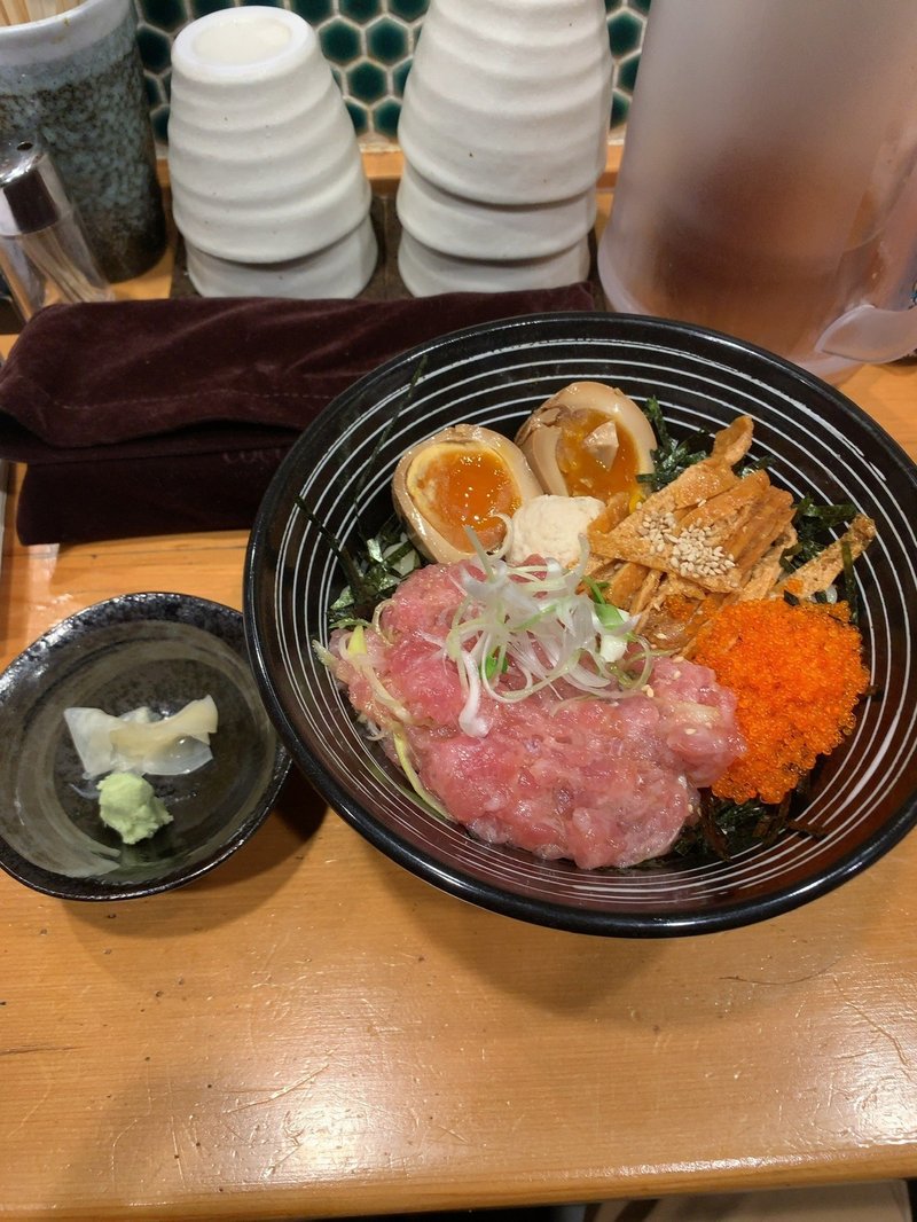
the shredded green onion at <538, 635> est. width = 6.0 cm
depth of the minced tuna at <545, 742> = 34.9 cm
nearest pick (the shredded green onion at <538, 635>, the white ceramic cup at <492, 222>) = the shredded green onion
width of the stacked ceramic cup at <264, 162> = 7.3 cm
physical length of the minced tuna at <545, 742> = 11.2 cm
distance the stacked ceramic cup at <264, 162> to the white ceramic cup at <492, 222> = 9.0 cm
